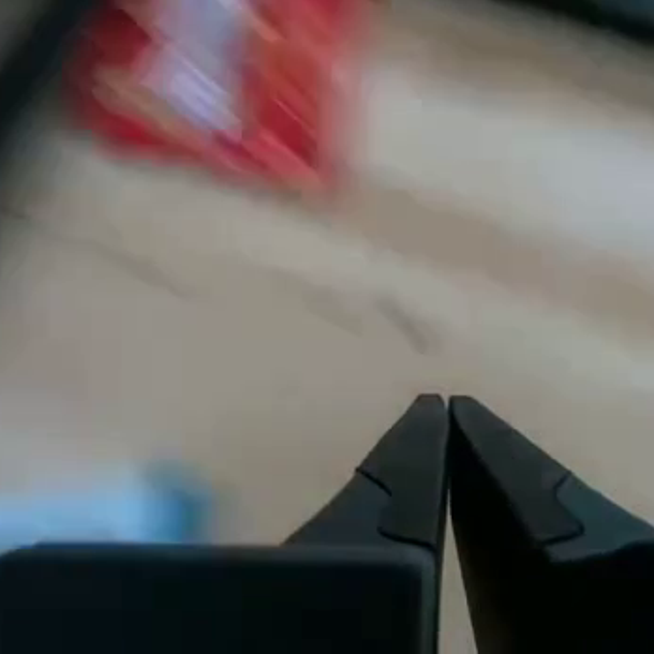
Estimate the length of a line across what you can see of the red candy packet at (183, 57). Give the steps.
True size ≈ 8.0 cm
Edge pixels: (86, 39), (352, 90)
Apparent size = sqrt((352 - 86)^2 + (90 - 39)^2) = 271 px
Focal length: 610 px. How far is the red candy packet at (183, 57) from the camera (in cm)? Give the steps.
Depth = focal length * true size / apparent size = 610 * 8.0 / 271 = 18.0 cm
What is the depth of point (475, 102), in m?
0.186
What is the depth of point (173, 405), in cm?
15.4
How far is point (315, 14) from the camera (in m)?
0.184
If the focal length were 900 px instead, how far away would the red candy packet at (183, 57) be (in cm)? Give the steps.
Depth = focal length * true size / apparent size = 900 * 8.0 / 271 = 26.6 cm
